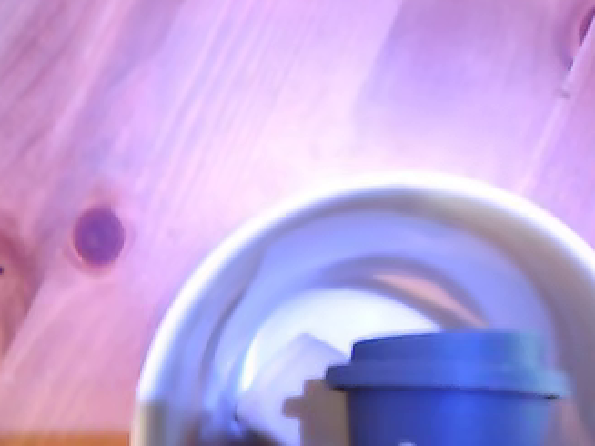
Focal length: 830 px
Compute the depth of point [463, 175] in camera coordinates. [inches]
8.3in
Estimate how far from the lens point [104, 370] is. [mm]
200mm
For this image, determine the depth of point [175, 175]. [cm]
20.7cm
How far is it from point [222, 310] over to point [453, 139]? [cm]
9.8cm
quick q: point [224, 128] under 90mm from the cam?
no
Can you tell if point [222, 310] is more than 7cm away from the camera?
yes
